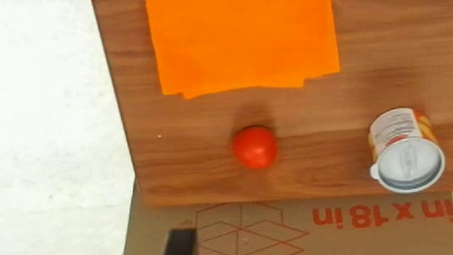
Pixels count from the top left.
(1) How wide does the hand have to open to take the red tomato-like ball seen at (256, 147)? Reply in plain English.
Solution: The true width of the red tomato-like ball seen at (256, 147) is 1.8 inches.
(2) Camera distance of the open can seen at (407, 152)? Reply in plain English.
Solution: The depth of the open can seen at (407, 152) is 22.2 inches.
